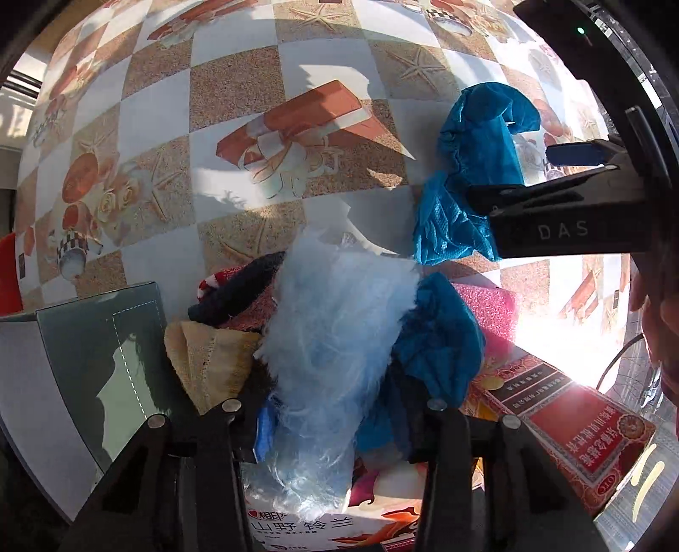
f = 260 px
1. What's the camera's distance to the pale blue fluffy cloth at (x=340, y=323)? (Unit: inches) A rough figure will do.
3 inches
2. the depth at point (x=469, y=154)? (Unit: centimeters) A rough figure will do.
13 centimeters
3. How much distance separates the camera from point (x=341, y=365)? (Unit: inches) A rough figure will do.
3 inches
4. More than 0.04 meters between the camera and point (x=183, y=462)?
yep
